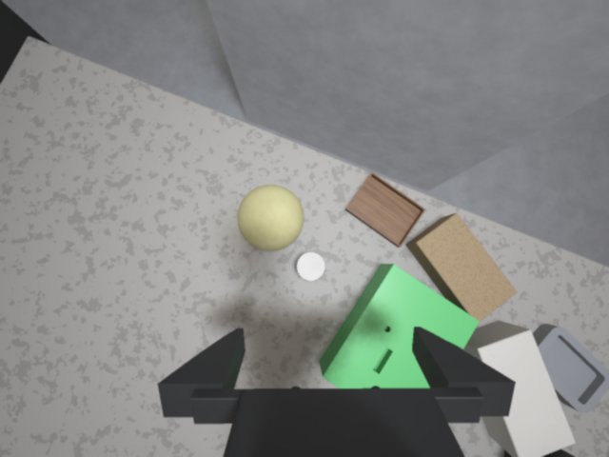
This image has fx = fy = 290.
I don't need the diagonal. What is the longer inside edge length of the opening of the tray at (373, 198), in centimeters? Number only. 7.0
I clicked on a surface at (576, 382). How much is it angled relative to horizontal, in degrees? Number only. 0
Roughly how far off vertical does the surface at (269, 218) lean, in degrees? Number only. 80
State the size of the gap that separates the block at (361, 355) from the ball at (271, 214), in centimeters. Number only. 9.2
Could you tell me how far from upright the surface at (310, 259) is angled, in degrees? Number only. 90
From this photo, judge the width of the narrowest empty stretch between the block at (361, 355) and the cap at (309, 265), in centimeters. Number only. 5.0
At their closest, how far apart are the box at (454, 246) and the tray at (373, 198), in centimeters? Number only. 0.5
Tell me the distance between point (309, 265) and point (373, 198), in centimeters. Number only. 10.9
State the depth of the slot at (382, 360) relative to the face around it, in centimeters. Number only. 1.2
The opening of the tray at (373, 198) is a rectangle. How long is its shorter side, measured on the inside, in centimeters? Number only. 4.8
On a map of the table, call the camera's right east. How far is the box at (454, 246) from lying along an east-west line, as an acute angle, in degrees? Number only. 55
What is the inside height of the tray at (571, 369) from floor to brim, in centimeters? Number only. 0.9
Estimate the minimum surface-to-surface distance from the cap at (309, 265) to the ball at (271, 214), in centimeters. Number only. 1.5
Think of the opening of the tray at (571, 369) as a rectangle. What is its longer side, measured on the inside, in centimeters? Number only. 6.3
